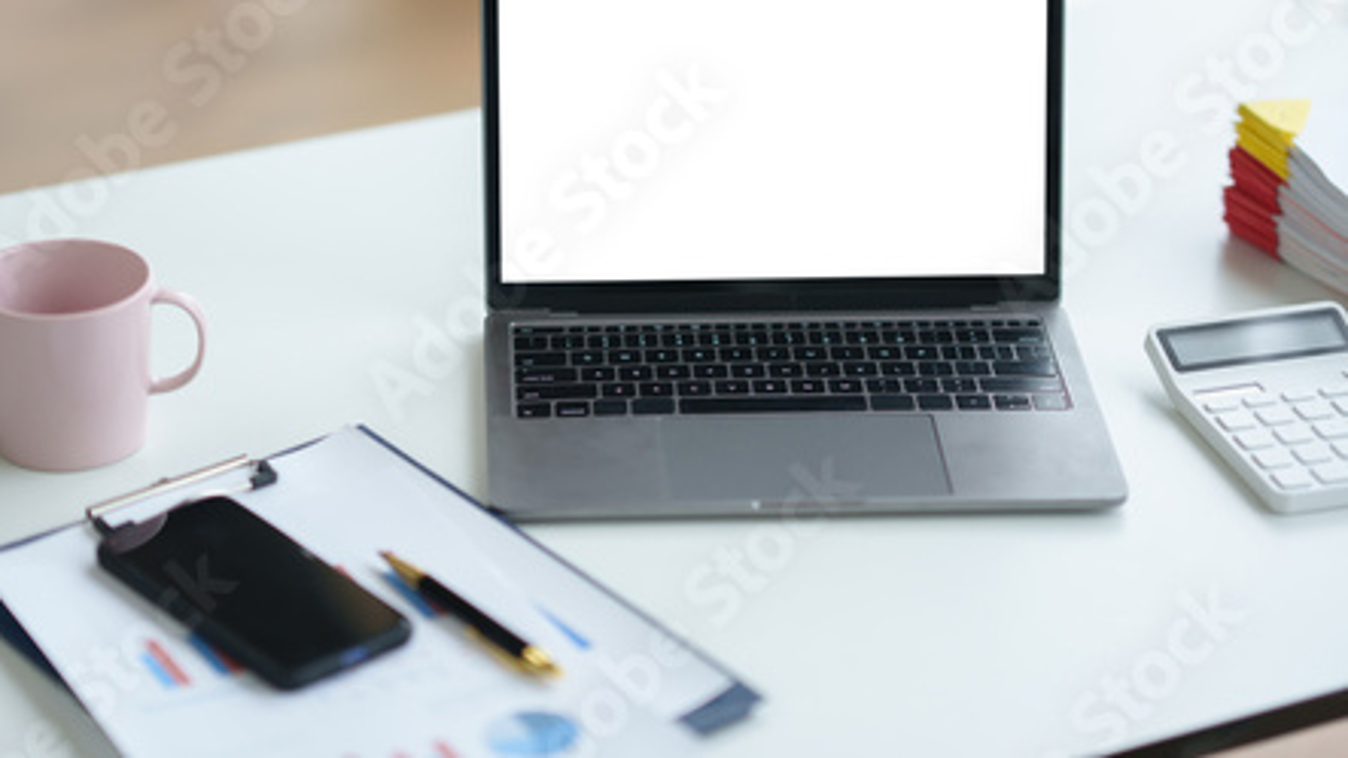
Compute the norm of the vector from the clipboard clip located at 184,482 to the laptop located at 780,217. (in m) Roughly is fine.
0.3
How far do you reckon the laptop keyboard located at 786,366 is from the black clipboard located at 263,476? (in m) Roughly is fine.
0.3
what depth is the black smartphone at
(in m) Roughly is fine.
1.4
